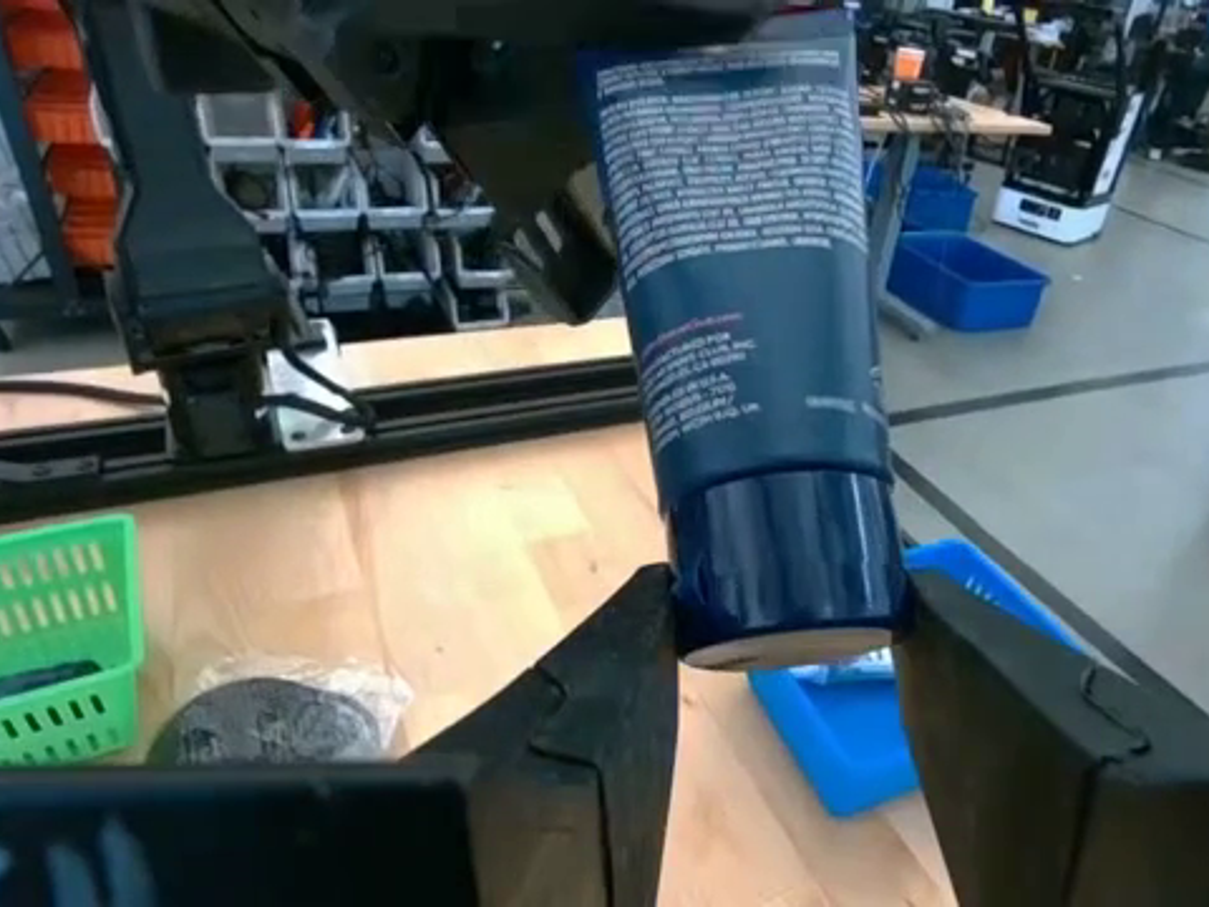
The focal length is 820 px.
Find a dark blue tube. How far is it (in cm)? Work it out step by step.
Location: (729, 122)
Edge pixels: (639, 366), (872, 327)
Size in pixels = √((872 - 639)² + (366 - 327)²) = 236 px
Physical size ≈ 3.1 cm
Depth = focal length × physical size / size in pixels = 820 × 3.1 / 236 = 10.8 cm
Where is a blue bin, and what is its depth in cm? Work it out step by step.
Location: (963, 280)
Edge pixels: (895, 256), (1033, 312)
Size in pixels = √((1033 - 895)² + (312 - 256)²) = 149 px
Physical size ≈ 57.9 cm
Depth = focal length × physical size / size in pixels = 820 × 57.9 / 149 = 318.6 cm
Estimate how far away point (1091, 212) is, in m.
4.134
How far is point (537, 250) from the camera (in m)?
0.204
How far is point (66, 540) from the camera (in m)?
0.385
